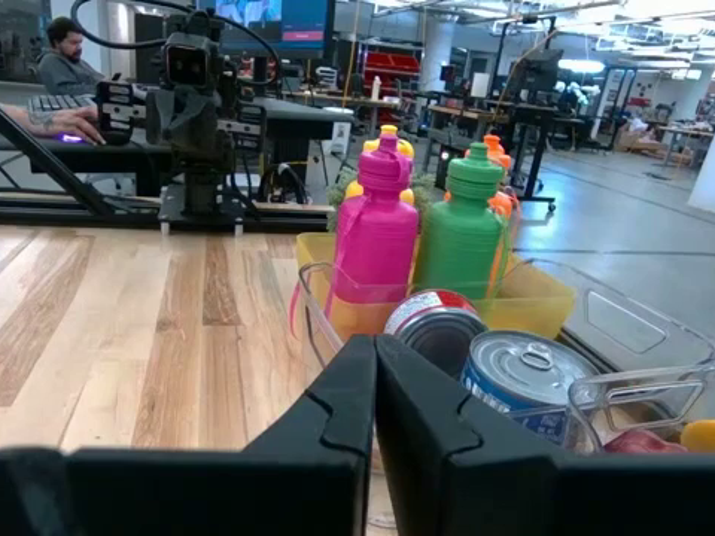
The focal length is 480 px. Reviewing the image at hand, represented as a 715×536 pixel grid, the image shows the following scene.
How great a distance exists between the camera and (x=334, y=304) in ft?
1.359

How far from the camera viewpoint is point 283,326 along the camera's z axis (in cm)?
48.9

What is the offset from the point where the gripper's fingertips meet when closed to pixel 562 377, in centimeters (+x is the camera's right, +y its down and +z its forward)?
(13.0, 5.2, 21.4)

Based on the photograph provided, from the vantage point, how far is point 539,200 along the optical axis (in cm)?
494.8

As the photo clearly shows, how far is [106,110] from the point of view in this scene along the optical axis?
53.3 centimetres

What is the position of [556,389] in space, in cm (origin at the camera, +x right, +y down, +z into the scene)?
(12.3, 7.6, 31.0)

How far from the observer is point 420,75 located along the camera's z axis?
18.130 feet

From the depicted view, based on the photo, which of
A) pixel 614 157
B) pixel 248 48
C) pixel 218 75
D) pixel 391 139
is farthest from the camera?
pixel 614 157

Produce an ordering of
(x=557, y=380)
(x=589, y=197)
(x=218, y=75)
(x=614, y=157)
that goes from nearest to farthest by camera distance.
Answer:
(x=557, y=380), (x=218, y=75), (x=589, y=197), (x=614, y=157)

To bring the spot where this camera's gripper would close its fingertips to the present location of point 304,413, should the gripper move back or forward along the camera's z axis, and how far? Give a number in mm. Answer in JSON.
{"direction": "back", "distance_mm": 42}

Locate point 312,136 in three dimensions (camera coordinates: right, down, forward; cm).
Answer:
(-11.5, -32.7, 120.0)

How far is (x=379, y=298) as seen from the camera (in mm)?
419

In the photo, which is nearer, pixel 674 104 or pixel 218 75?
pixel 218 75

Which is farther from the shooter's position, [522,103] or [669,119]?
[669,119]

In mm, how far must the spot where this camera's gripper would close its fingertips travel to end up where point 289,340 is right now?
367

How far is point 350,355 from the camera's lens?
91mm

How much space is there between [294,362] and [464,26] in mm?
5803

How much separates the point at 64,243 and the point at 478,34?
5695 mm

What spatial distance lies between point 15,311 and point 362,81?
5592mm

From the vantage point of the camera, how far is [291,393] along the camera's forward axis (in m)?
0.390

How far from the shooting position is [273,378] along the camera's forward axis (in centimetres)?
40.6

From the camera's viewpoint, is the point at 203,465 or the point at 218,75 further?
the point at 218,75

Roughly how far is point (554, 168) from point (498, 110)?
1887 millimetres

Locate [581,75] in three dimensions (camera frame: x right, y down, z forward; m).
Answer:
(2.547, -2.200, 5.685)

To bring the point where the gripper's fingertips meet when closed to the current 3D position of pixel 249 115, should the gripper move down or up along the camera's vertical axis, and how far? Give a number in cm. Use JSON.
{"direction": "up", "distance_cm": 19.9}

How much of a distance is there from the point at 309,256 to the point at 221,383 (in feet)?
0.533

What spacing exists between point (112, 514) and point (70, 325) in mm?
473
